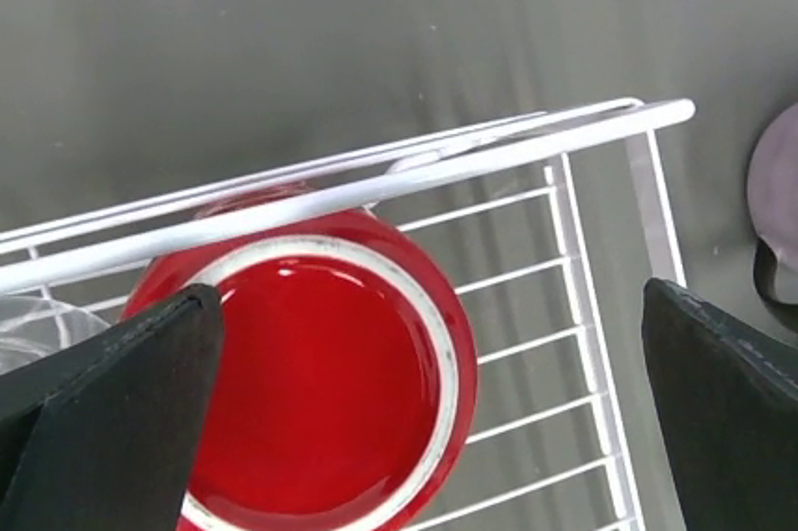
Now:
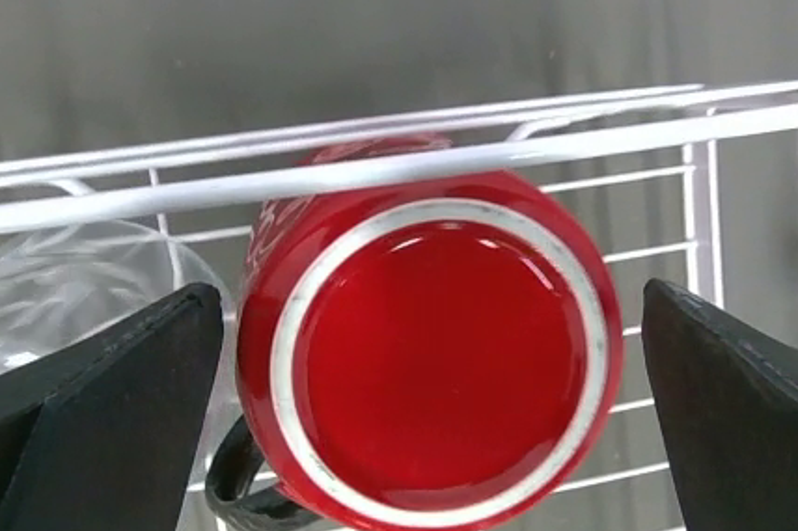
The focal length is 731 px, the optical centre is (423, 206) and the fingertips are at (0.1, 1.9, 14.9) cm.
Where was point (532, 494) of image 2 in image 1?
[401, 510]
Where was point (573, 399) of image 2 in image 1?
[431, 410]
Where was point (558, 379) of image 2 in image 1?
[413, 393]
